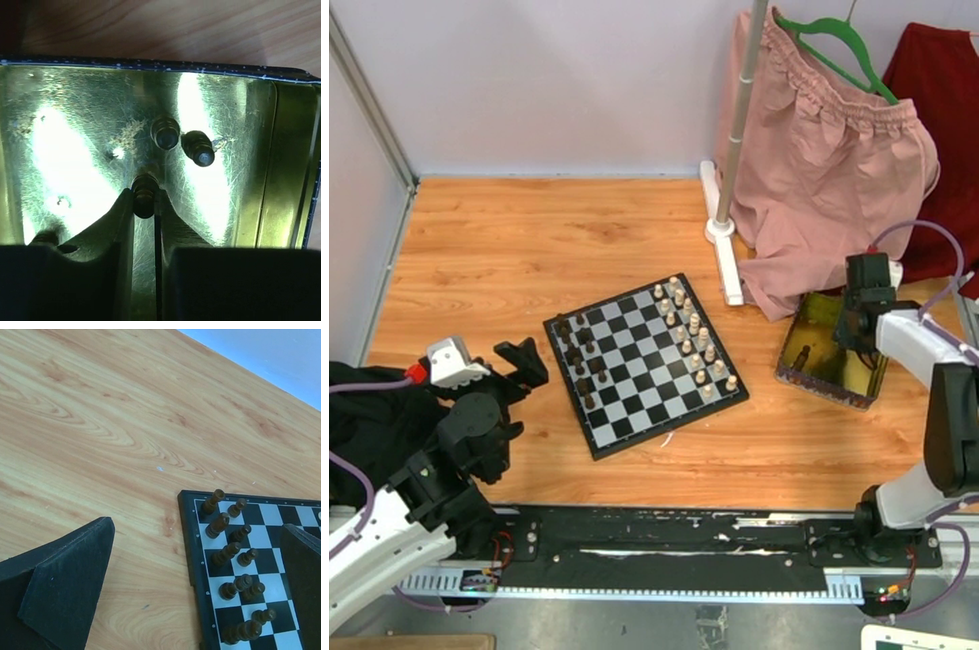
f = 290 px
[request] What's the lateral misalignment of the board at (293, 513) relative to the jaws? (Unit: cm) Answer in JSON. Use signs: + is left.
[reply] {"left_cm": -13.4}
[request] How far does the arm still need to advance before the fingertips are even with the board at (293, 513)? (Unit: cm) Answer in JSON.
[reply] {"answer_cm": 16.0}
